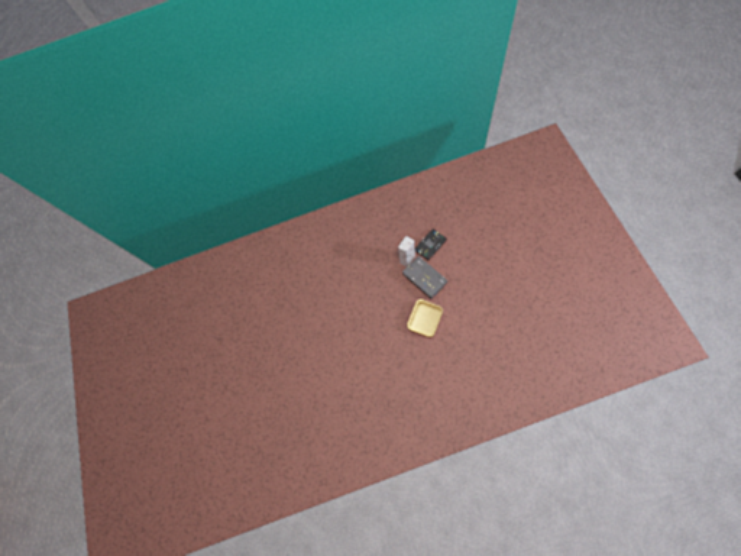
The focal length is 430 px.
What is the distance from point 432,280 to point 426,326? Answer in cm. roughly 10 cm
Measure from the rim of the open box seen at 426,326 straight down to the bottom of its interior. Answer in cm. roughly 2 cm
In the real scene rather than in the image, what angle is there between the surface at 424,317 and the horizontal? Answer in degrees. roughly 0 degrees
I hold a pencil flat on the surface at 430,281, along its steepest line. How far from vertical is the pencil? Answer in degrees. roughly 89 degrees
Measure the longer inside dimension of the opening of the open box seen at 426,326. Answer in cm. roughly 7 cm
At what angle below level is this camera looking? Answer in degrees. roughly 69 degrees
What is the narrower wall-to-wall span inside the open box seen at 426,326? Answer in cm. roughly 5 cm
